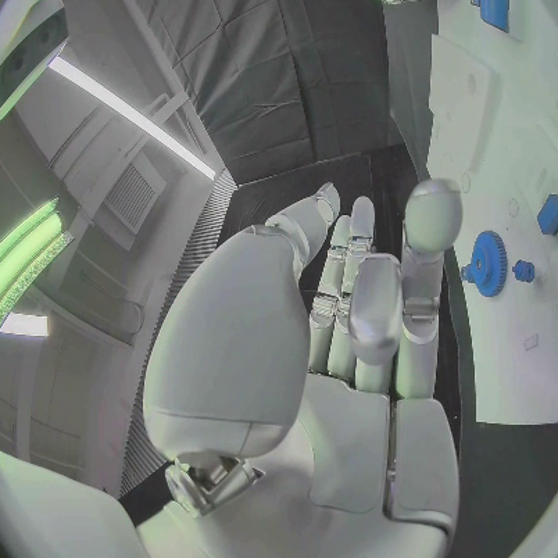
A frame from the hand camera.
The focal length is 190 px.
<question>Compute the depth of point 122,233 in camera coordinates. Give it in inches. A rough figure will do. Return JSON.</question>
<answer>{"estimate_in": 51}</answer>
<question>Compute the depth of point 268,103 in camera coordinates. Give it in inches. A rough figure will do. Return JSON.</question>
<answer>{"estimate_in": 37}</answer>
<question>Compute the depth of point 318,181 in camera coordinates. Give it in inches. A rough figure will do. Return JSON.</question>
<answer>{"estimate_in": 43}</answer>
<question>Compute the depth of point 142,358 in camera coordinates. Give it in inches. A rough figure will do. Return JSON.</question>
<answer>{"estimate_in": 46}</answer>
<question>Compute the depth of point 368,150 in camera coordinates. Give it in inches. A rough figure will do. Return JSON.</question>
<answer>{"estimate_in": 41}</answer>
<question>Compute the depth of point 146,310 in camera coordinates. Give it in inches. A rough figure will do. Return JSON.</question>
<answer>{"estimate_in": 51}</answer>
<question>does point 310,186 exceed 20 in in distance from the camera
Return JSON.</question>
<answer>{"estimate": true}</answer>
